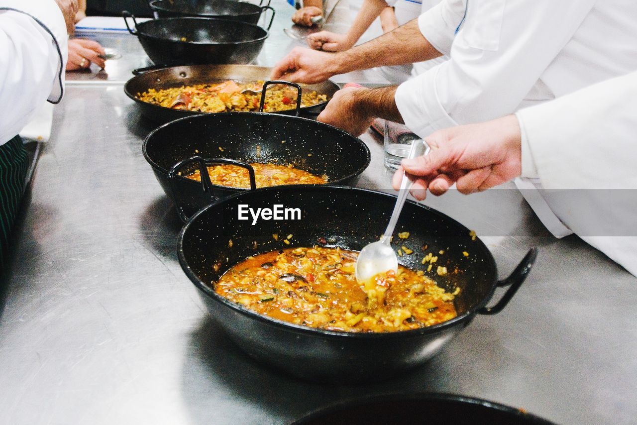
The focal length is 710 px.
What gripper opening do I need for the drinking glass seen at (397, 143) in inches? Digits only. 3.2
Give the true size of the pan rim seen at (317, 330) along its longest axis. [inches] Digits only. 11.7
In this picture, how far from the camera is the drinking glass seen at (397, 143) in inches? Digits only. 50.3
